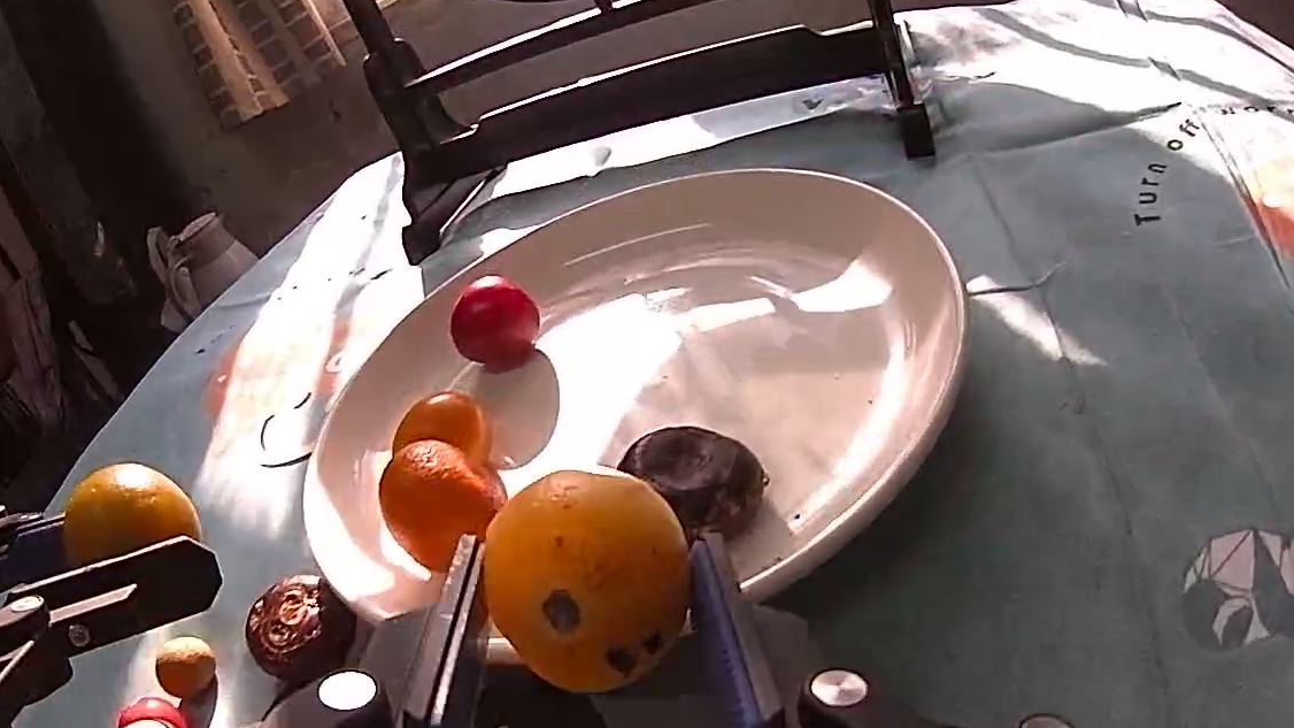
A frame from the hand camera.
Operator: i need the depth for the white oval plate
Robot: 28.1 cm
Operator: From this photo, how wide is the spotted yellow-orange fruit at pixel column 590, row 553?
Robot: 3.3 cm
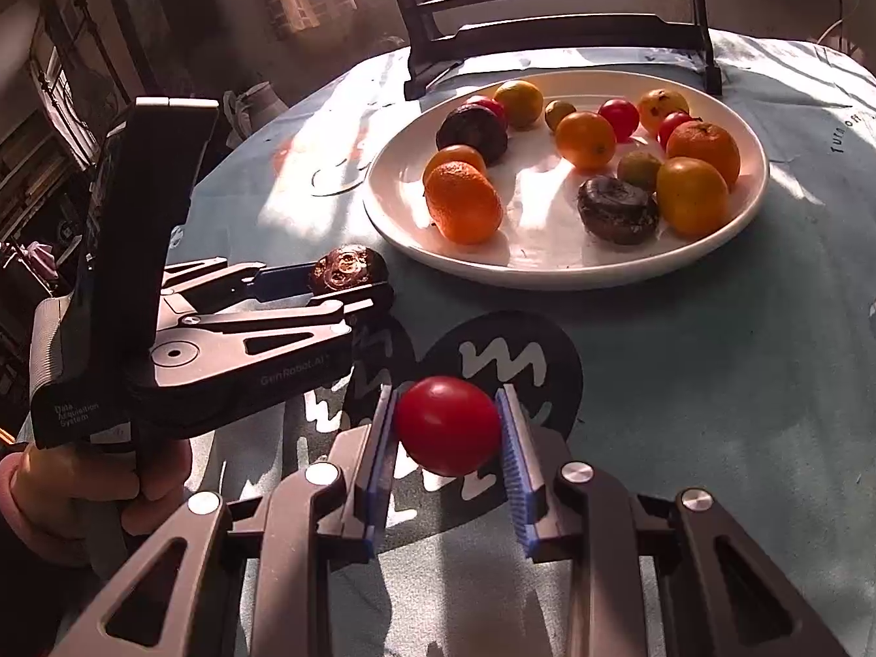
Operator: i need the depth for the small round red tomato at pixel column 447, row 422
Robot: 10.4 cm
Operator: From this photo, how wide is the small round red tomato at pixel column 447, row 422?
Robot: 2.8 cm
